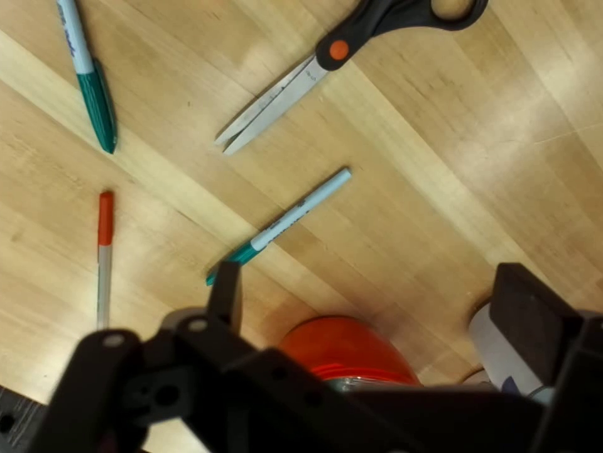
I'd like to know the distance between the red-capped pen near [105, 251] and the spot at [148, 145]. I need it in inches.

3.6

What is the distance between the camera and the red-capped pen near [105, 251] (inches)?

13.2

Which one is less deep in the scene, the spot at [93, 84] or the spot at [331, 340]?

spot at [93, 84]

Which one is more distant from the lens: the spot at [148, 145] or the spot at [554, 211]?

spot at [554, 211]

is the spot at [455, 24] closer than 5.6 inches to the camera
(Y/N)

N

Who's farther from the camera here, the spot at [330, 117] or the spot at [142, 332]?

spot at [142, 332]

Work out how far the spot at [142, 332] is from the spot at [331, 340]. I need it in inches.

6.5

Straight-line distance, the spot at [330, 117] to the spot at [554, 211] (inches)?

7.7

